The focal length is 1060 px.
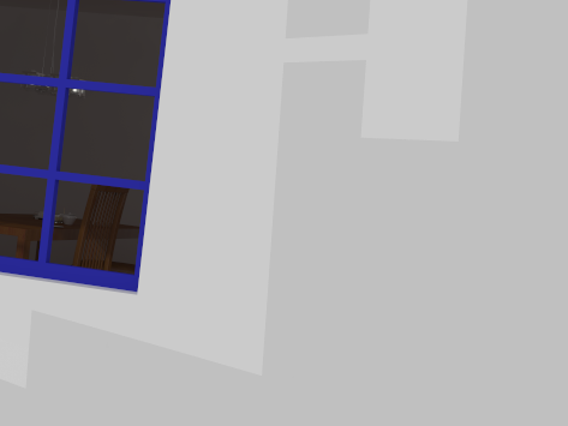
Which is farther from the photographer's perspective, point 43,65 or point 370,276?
point 43,65

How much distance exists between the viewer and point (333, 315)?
3.52 metres

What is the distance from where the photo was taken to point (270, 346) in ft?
11.7

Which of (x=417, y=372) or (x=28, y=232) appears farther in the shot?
(x=28, y=232)

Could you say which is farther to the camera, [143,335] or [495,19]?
[143,335]

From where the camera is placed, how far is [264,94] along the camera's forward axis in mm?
3598

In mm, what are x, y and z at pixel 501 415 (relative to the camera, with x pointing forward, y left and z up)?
(3356, -690, -644)

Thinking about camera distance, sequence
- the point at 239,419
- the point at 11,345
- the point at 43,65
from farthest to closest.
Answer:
1. the point at 43,65
2. the point at 11,345
3. the point at 239,419

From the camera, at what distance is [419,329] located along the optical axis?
344 cm

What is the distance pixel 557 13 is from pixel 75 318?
76.5 inches

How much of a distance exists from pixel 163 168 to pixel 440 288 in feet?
3.41

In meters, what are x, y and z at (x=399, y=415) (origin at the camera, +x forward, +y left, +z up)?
(3.45, -0.37, -0.66)

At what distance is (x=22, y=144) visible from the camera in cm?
974

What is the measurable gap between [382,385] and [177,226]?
0.89 m

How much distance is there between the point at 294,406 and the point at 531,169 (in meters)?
1.10

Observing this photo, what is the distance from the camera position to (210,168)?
365 centimetres

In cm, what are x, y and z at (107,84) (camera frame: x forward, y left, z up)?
(386, 63, 46)

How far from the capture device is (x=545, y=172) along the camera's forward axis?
3.32 metres

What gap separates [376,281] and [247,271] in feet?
1.46

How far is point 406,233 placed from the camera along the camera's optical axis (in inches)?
136

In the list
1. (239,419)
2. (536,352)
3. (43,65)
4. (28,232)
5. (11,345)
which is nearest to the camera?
(536,352)

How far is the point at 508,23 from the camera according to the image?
11.0 feet

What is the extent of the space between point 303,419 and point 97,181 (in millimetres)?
1131
